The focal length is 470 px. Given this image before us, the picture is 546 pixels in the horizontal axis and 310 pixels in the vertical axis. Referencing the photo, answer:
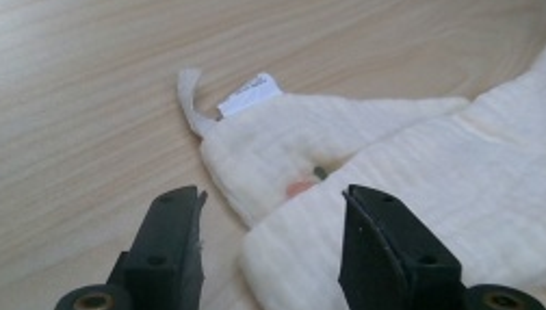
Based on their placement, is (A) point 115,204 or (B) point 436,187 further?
(B) point 436,187

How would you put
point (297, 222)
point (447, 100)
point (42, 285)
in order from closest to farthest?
point (42, 285)
point (297, 222)
point (447, 100)

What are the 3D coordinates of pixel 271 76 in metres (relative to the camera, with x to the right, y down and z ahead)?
(-0.001, -0.033, 0.208)

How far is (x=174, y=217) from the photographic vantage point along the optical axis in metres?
0.088

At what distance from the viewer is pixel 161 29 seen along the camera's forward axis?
0.682 ft

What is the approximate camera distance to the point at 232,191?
0.525 feet

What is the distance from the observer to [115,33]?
0.197 meters

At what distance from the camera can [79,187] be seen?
0.146 m

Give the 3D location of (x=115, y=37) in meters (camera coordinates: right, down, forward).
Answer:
(-0.066, -0.049, 0.196)

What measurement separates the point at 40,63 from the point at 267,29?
106 millimetres

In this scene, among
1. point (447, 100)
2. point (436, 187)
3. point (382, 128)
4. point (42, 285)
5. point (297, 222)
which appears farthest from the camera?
point (447, 100)

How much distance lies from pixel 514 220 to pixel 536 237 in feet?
0.033

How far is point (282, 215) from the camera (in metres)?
0.146

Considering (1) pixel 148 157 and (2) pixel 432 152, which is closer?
(1) pixel 148 157

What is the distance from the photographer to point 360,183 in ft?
0.554

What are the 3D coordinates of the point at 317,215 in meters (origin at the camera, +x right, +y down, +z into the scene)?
(0.014, 0.019, 0.148)

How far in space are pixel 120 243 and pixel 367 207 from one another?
80 mm

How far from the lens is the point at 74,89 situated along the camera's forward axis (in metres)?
0.171

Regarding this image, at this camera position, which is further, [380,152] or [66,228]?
[380,152]

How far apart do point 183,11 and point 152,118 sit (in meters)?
0.070

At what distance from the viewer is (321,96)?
201 mm

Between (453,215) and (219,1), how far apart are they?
14.8 cm

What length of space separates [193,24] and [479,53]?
0.531 ft
